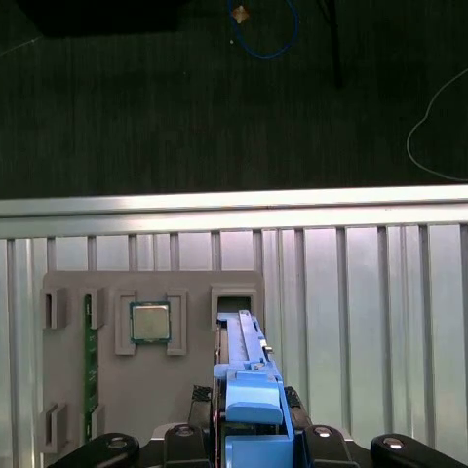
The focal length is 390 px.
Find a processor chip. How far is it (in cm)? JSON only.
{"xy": [148, 322], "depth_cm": 34.7}
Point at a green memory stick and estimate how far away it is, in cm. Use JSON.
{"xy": [88, 355], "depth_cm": 34.0}
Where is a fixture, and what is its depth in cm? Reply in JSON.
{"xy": [152, 390], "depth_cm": 35.7}
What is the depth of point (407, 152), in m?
1.19
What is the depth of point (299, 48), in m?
1.20
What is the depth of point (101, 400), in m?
0.36
